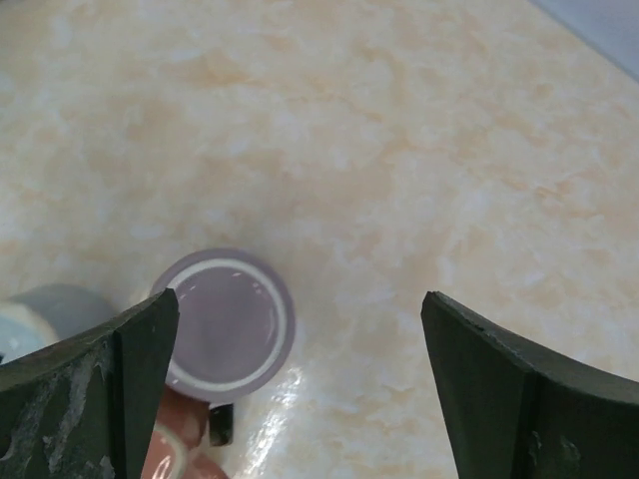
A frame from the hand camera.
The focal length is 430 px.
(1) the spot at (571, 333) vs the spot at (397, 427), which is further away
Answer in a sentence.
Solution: The spot at (571, 333) is further away.
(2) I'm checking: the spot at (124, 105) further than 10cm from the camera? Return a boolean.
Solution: True
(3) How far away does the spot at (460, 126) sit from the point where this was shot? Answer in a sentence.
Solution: I'd say 38.9cm.
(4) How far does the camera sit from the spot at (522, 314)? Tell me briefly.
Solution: Approximately 37.8cm.
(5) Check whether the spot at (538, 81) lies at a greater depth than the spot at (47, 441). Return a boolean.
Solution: True
